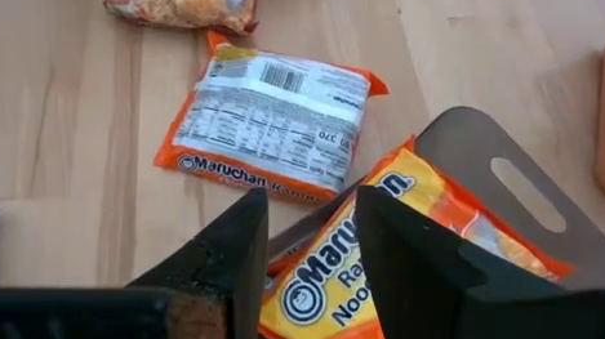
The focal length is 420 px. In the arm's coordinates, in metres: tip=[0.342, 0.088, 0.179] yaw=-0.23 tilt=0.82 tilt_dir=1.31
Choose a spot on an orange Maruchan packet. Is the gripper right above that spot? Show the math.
Orange Maruchan packet: pixel (327, 284)
Where the gripper would land: (282, 275)
Gap right in the image ≈ 0.023 m
Gap up in the image ≈ -0.005 m
Image right, in the arm's axes = (cos(yaw), sin(yaw)) = (cos(-0.23), sin(-0.23)) = (0.974, -0.228)
Image up, in the arm's axes = (-sin(yaw), cos(yaw)) = (0.228, 0.974)
Move = gap right × image right + gap up × image up = 0.023 × (0.974, -0.228) + (-0.005) × (0.228, 0.974) = (0.021, -0.010) m
New position = tip + move = (0.342, 0.088) + (0.021, -0.010) = (0.363, 0.078) m
Distance to move = √(0.021² + (-0.010)²) = 0.023 m
Lined up (within 0.02 m)? 0.023 ≥ 0.02, so no
